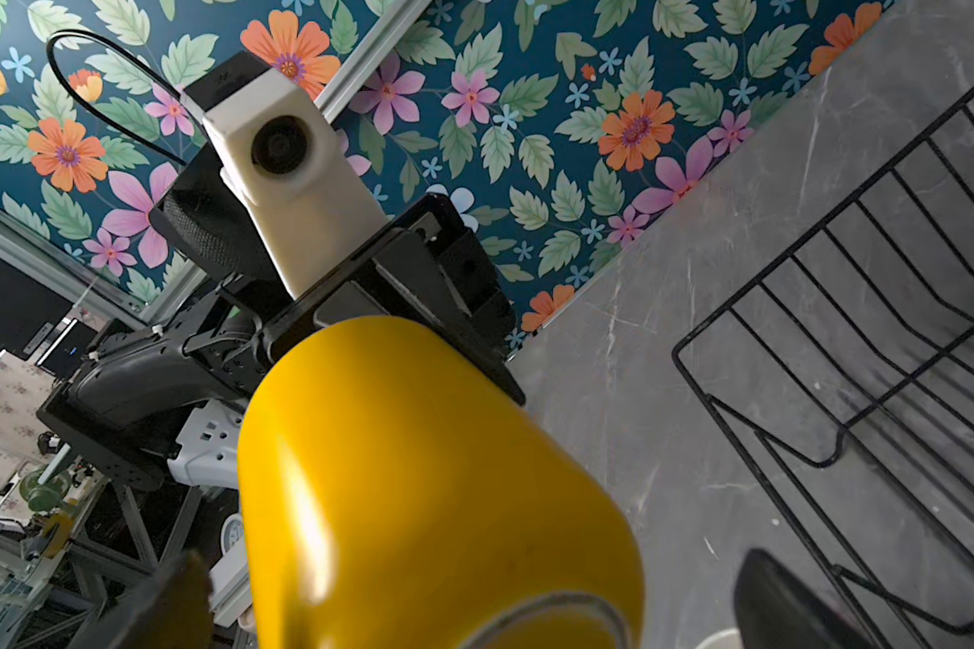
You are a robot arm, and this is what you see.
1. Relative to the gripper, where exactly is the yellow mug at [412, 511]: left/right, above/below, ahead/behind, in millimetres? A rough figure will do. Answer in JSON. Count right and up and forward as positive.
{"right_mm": -8, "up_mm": 8, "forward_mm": 7}
